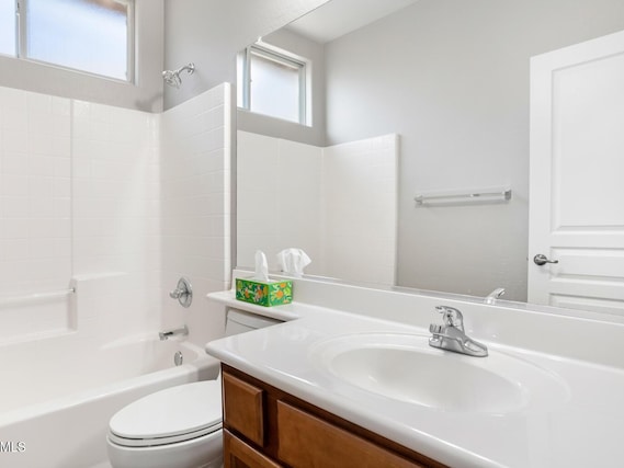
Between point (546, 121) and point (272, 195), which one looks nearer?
point (546, 121)

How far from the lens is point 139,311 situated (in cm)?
226

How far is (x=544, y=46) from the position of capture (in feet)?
3.22

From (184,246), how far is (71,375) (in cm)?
91

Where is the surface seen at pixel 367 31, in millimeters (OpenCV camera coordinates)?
(199, -727, 1328)

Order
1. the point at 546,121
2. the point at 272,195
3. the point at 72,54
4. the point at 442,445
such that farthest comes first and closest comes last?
the point at 72,54 > the point at 272,195 > the point at 546,121 > the point at 442,445

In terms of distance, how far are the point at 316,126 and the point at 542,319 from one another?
1028 mm

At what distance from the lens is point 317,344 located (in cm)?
97

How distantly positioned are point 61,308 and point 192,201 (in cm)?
94

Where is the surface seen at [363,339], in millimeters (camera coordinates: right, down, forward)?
(144, 297, 1043)

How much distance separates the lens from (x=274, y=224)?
169 cm

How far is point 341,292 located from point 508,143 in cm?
71

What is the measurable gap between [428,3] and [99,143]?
6.14 feet

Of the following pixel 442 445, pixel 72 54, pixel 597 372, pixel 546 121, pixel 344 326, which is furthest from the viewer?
pixel 72 54

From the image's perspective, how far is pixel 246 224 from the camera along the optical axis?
180 centimetres

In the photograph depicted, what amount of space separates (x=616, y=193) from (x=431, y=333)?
21.2 inches

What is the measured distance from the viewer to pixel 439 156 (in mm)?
1164

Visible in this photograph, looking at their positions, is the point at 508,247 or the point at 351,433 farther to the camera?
the point at 508,247

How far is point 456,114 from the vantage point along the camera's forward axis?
3.69 ft

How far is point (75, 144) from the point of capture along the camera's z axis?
202 centimetres

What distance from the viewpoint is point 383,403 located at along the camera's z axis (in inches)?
25.4

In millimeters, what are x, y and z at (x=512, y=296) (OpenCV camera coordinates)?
(546, 171, 1026)

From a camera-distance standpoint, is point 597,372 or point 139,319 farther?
point 139,319
